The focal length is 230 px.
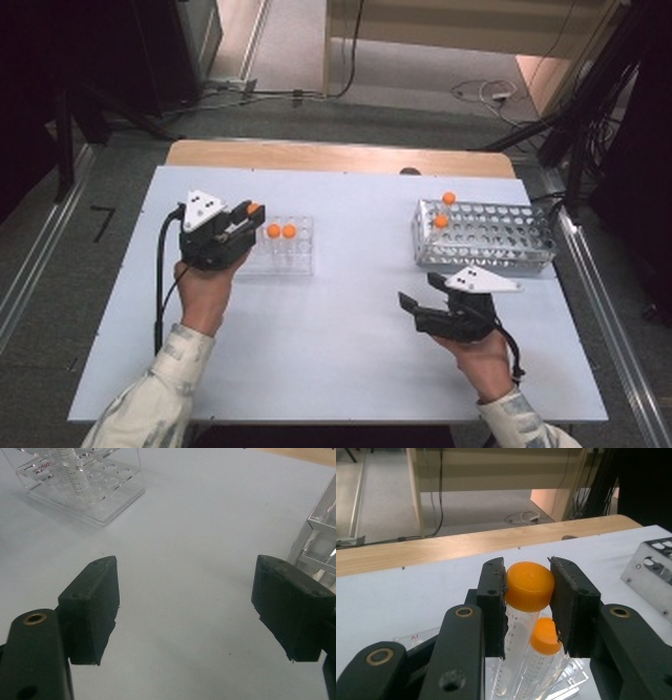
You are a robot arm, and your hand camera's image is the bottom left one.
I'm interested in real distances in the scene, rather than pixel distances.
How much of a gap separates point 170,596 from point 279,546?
0.123 meters

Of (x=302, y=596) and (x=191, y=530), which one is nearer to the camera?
(x=302, y=596)

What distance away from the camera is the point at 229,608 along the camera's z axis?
7.50 inches

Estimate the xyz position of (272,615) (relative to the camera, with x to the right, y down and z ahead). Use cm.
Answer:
(4.1, 1.6, 8.9)

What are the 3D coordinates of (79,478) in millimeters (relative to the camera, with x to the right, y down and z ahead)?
(-93, -100, 239)

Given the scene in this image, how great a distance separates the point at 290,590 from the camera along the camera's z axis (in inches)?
3.07

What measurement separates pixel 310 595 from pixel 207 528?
19.0 centimetres

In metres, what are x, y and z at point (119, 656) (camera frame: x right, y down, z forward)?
(-0.037, 0.063, 0.172)

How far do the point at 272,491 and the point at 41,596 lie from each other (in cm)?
28.8

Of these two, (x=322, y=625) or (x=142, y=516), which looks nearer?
(x=322, y=625)

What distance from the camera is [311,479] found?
0.294 meters

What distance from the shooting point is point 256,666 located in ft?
0.529

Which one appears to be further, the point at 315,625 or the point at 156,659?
the point at 156,659

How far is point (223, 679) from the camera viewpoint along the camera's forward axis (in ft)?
0.516

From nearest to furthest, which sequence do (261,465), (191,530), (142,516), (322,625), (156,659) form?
(322,625) < (156,659) < (191,530) < (142,516) < (261,465)

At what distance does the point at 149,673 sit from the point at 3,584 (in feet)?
0.561

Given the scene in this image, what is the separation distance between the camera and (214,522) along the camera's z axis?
257 millimetres

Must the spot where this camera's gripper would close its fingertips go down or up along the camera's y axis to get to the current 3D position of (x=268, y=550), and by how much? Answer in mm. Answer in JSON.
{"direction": "up", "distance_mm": 32}

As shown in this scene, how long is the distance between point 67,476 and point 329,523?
0.798 feet

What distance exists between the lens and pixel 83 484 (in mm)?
240

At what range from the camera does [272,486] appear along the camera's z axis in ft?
0.956

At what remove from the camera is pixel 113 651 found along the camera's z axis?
17.5 centimetres

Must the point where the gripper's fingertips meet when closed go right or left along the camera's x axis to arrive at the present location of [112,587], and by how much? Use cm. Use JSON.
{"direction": "left", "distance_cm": 3.3}

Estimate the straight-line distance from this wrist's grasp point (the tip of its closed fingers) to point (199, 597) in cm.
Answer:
8.9

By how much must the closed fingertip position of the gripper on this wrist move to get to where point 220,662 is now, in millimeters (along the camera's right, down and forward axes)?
(29, 56, 52)

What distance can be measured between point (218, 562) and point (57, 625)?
178 mm

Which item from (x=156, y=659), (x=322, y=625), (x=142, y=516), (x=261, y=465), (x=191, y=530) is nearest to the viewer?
(x=322, y=625)
